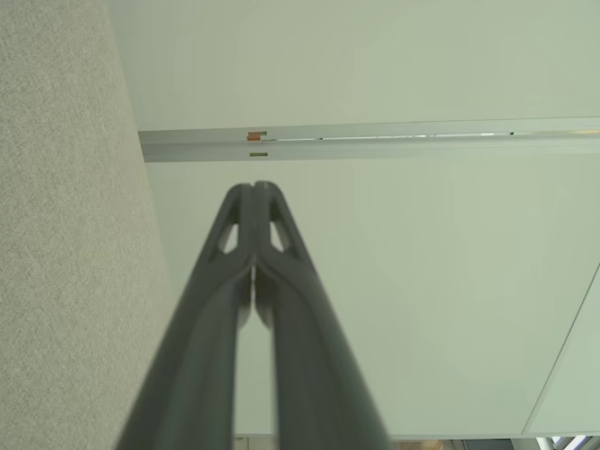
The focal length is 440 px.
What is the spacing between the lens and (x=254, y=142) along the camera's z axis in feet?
2.65

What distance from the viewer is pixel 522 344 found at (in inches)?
45.45

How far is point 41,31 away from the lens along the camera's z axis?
243 mm

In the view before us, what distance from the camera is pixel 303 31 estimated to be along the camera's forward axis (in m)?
0.69

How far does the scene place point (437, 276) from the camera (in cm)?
101.9

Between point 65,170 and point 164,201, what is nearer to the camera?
point 65,170

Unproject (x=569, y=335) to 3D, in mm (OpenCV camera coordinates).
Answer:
(623, 253, 1129)

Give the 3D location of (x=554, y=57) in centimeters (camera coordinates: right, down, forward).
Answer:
(41.5, -27.5, 73.8)

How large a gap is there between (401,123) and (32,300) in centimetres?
68.6

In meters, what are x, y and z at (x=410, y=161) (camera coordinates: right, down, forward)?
(0.204, -0.121, 0.844)

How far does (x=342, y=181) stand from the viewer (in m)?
0.87

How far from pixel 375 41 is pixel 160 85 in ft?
1.21

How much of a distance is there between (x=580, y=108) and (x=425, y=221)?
1.090 ft

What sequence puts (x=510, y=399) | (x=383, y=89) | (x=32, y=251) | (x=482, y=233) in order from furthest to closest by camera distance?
(x=510, y=399)
(x=482, y=233)
(x=383, y=89)
(x=32, y=251)

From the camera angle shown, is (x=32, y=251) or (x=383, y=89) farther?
(x=383, y=89)

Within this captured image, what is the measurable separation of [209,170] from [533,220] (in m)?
0.65

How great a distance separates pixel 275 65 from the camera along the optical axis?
2.351 feet

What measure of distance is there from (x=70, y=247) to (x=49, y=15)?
0.16 meters

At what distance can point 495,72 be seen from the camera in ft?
2.45

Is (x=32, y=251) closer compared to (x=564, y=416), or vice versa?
(x=32, y=251)

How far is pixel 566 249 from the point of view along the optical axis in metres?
0.97

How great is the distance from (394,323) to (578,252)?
0.41m

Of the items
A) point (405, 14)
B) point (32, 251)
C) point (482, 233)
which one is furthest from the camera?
point (482, 233)
